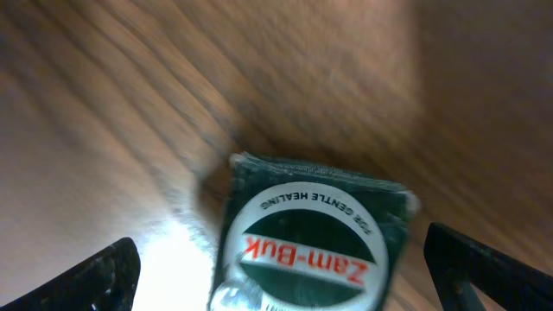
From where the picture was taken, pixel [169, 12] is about 12.1 centimetres away.
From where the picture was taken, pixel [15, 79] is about 12.8 centimetres away.
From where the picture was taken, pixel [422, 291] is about 11.8 centimetres away.
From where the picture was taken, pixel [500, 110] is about 11.3 centimetres away.
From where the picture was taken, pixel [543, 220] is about 11.3 centimetres away.
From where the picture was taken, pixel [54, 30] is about 12.6 centimetres away.
